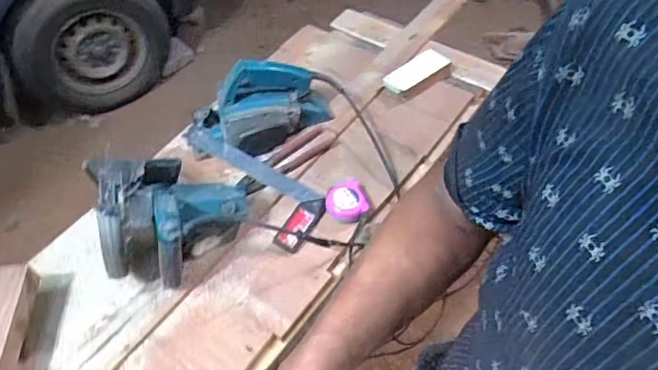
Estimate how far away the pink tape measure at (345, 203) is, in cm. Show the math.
Opposite edges: (328, 213), (366, 192)
Physical size ≈ 7.4 cm
Size in the image = √((366 − 328)² + (213 − 192)²) = 43 px
Focal length ≈ 510 px
Depth = focal length × physical size ÷ size in the image = 510 × 7.4 ÷ 43 = 87.8 cm
